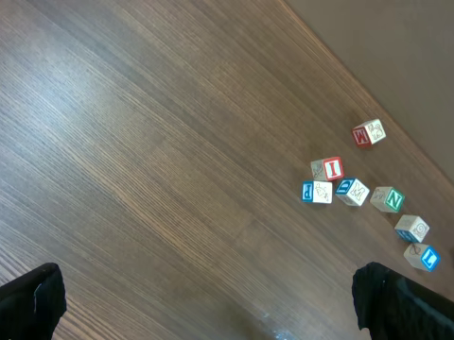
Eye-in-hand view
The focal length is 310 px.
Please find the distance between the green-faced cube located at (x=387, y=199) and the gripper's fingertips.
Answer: 44.9 cm
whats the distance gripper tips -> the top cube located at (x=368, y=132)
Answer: 44.1 cm
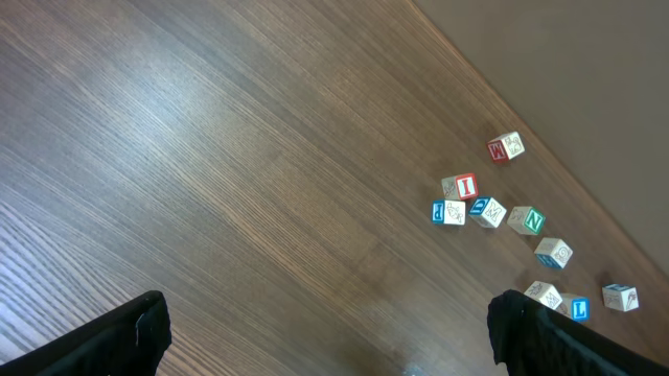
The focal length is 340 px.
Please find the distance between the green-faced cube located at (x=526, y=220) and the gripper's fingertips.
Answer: 44.9 cm
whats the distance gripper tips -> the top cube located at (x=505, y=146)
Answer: 44.0 cm
